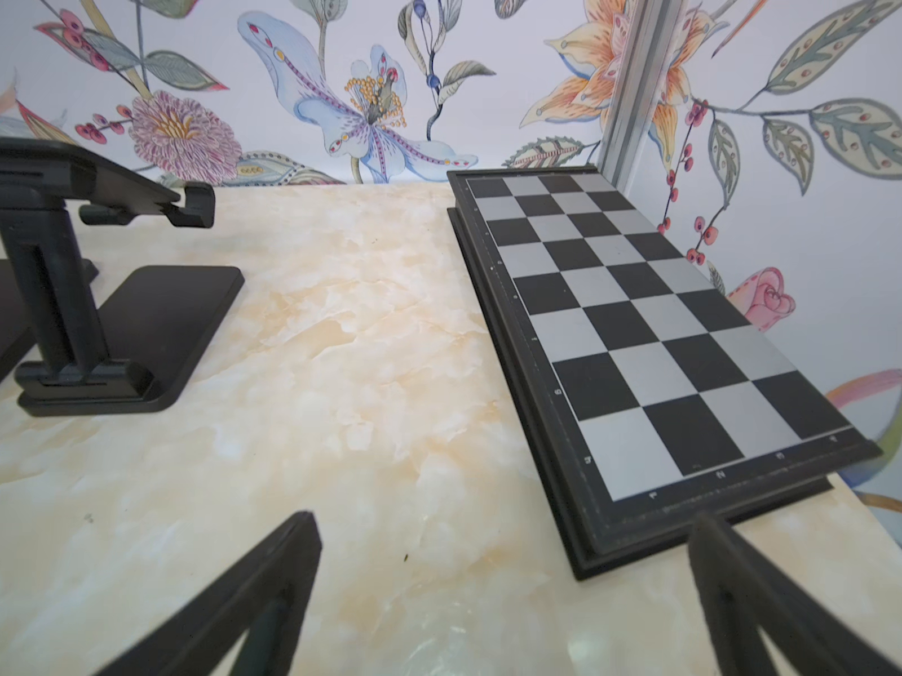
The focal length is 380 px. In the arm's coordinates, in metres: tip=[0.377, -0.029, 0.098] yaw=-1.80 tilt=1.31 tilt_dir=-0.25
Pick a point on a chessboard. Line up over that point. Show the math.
Chessboard: at (639, 327)
Where the gripper would land: (486, 632)
Offset right in the picture: about 0.086 m
Offset up in the picture: about 0.140 m
Picture right, in the arm's axes = (cos(yaw), sin(yaw)) = (cos(-1.80), sin(-1.80)) = (-0.227, -0.974)
Picture up, in the arm's axes = (-sin(yaw), cos(yaw)) = (0.974, -0.227)
Move = offset right * picture right + offset up * picture up = 0.086 * (-0.227, -0.974) + 0.140 * (0.974, -0.227) = (0.117, -0.116) m
Target = tip + move = (0.377, -0.029) + (0.117, -0.116) = (0.494, -0.145) m
Length of the move = sqrt(0.117^2 + (-0.116)^2) = 0.165 m
Already lined up (within 0.02 m)? 0.165 >= 0.02, so no
